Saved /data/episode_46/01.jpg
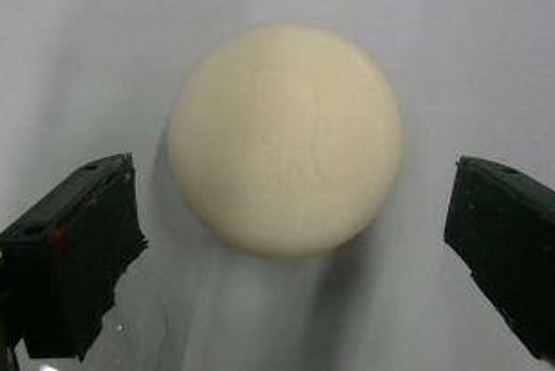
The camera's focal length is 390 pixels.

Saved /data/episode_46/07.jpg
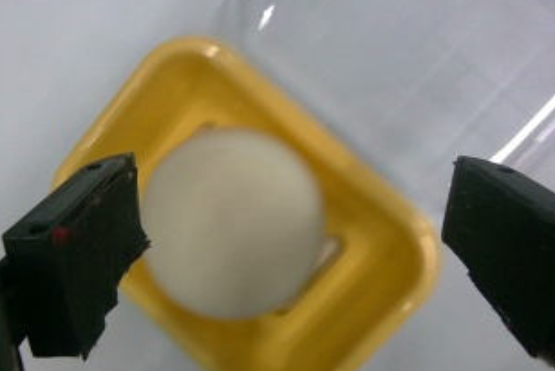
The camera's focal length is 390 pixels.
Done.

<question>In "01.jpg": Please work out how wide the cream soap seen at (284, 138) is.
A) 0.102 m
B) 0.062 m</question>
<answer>B</answer>
